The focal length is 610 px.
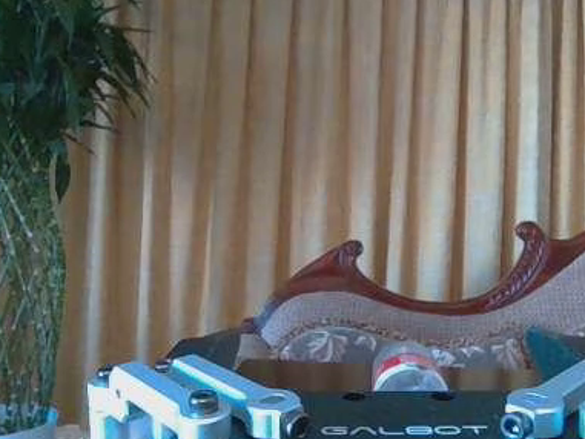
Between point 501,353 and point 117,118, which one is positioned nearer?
point 501,353

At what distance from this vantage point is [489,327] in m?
1.773

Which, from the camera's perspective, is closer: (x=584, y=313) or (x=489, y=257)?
(x=584, y=313)

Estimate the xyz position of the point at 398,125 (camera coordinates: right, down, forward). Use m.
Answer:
(0.431, -0.384, 2.415)

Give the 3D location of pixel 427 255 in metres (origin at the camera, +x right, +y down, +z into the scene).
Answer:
(0.547, 0.145, 2.410)

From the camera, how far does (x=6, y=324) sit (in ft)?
6.299

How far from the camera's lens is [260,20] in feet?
8.117

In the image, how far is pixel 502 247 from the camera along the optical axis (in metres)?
2.346

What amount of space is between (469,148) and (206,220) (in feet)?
3.628

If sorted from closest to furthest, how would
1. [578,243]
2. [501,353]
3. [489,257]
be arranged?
1. [501,353]
2. [578,243]
3. [489,257]

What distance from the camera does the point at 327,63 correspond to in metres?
2.446

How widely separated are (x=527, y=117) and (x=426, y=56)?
478 mm

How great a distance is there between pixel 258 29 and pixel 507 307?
147.1 cm

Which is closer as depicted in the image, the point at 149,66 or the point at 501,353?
the point at 501,353

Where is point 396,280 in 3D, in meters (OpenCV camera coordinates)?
(0.422, 0.243, 2.412)

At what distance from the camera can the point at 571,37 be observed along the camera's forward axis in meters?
2.352

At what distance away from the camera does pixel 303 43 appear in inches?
96.70

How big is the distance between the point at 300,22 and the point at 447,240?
1.072 m

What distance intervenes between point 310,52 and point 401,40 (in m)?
0.373

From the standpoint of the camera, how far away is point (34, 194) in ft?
6.262

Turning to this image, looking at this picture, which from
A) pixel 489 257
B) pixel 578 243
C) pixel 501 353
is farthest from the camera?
pixel 489 257

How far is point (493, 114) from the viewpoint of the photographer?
2347 millimetres

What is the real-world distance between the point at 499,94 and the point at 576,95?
331mm
